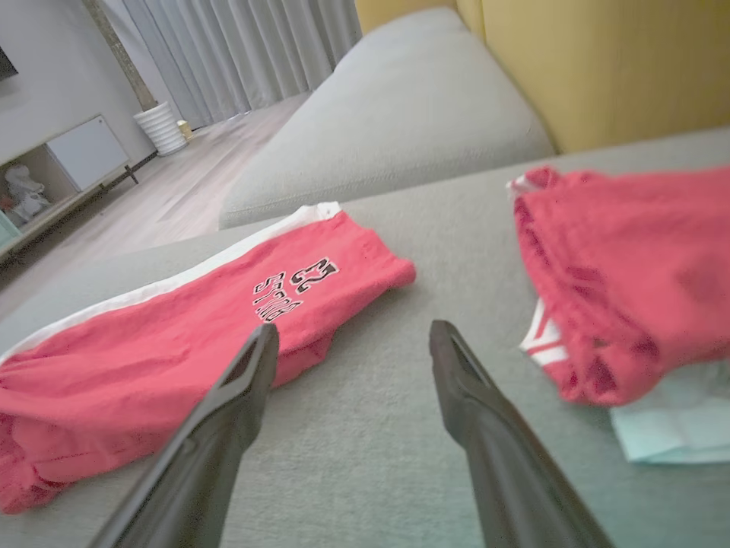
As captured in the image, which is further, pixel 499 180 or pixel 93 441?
pixel 499 180

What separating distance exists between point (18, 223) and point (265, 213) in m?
2.31

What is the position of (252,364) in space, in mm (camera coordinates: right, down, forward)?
(-27, 22, 87)

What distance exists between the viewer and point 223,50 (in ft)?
11.43

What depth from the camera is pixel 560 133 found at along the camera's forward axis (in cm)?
55.1

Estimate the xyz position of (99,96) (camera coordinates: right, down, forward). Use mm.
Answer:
(-2065, -1388, 2887)

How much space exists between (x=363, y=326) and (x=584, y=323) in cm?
11.9

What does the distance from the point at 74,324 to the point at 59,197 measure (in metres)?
2.68

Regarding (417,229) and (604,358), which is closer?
(604,358)

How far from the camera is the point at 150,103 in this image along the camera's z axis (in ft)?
10.46

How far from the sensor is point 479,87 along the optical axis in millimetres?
701

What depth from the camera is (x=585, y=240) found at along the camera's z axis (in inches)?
7.23

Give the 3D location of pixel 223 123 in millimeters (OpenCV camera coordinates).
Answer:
(-1371, -1447, 3665)

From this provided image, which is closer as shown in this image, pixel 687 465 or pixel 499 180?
pixel 687 465

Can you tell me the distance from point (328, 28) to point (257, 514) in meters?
3.85

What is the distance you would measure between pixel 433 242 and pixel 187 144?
11.870 feet

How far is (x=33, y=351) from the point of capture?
261 mm

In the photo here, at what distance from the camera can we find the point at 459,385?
0.266ft

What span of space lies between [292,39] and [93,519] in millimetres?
3905

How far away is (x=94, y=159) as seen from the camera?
2.36m

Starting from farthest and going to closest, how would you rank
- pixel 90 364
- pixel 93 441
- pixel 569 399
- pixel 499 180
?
pixel 499 180
pixel 90 364
pixel 93 441
pixel 569 399

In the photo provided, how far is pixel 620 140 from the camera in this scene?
1.503 ft

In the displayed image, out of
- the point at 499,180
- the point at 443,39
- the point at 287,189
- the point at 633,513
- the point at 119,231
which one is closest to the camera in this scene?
the point at 633,513
